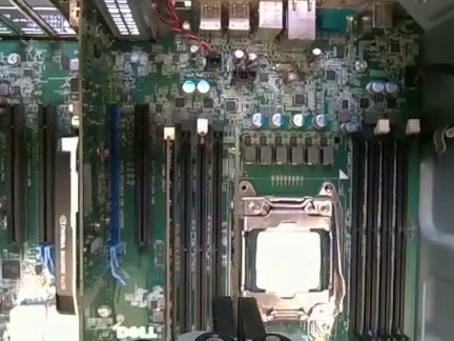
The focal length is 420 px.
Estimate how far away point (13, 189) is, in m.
0.26
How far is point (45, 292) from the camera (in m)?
0.27
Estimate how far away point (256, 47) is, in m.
0.27
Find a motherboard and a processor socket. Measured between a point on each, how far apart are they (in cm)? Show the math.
Motherboard: pixel (123, 183), depth ≈ 27.3 cm
Processor socket: pixel (291, 240), depth ≈ 27.2 cm
Gap across the image ≈ 11.7 cm
Depth gap = 27.3 - 27.2 = 0.1 cm
Distance = √(gap across the image² + depth gap²) = √(11.7² + 0.1²) = 11.7 cm
